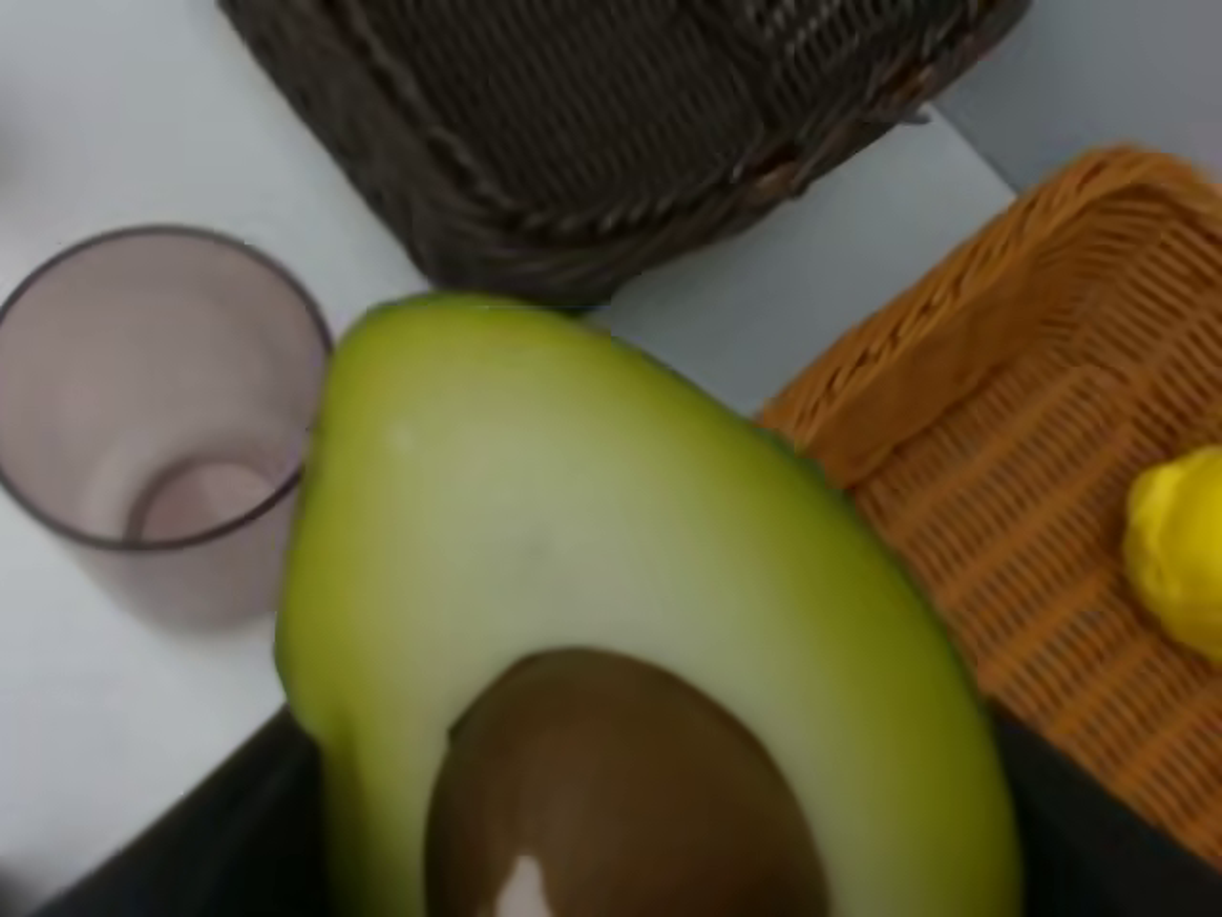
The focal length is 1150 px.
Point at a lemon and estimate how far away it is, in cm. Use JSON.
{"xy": [1180, 554], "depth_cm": 31.9}
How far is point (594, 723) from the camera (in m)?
0.08
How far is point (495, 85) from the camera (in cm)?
36.4
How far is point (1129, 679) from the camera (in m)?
0.35
